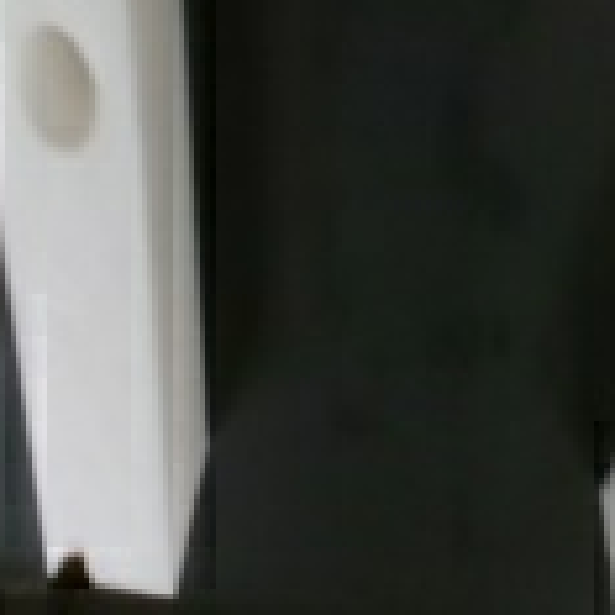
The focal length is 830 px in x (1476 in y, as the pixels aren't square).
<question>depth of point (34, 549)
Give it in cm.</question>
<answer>Around 25.4 cm.</answer>
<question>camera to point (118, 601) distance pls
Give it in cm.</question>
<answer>Around 25.5 cm.</answer>
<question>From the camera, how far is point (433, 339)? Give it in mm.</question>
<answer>Around 206 mm.</answer>
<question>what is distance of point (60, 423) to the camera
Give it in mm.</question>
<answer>Around 194 mm.</answer>
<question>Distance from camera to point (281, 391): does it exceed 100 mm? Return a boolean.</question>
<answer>True</answer>
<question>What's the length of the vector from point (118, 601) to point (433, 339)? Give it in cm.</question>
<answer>Around 10.9 cm.</answer>
